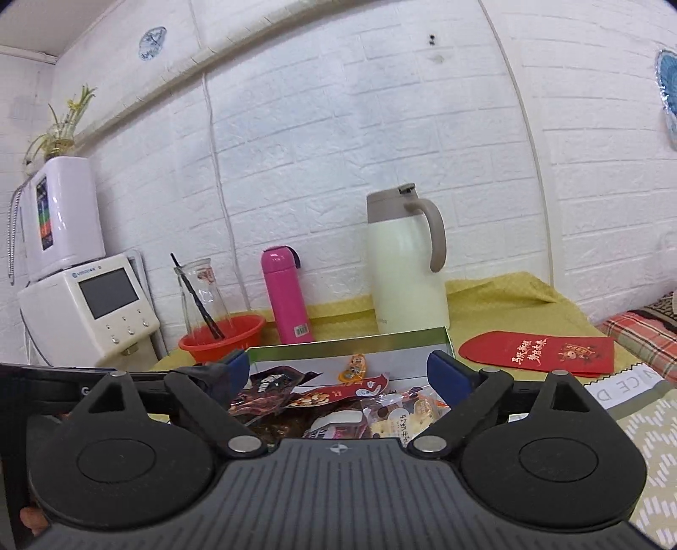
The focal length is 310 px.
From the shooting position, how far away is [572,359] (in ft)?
1.031

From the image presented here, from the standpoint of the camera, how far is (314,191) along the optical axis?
2.051 ft

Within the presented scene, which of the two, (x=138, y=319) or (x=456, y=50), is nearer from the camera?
(x=456, y=50)

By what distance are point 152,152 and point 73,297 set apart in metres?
0.413

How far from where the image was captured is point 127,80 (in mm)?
638

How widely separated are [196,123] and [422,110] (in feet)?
1.685

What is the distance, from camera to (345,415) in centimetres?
27.1

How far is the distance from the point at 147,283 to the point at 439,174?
0.768m

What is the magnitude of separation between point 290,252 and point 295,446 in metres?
0.549

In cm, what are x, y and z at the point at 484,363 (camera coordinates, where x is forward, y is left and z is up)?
(38.4, -19.6, -11.9)

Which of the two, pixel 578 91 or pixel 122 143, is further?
pixel 122 143

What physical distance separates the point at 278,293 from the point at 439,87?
0.523 m

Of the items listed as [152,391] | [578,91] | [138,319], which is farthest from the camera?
[138,319]

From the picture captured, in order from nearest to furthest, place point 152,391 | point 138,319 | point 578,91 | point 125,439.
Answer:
point 125,439 < point 152,391 < point 578,91 < point 138,319

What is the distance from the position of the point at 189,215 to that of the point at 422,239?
1.747ft

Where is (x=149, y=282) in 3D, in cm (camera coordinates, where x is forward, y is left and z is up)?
(74.3, 51.2, -2.0)

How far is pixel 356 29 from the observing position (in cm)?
53.3

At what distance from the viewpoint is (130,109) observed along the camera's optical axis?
0.624m

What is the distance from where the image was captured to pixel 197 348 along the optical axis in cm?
51.9

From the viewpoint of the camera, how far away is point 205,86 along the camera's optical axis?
61.3 centimetres

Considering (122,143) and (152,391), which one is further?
(122,143)

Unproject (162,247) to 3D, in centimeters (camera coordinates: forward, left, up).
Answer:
(71.5, 45.3, 7.1)

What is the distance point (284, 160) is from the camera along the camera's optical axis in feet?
2.040
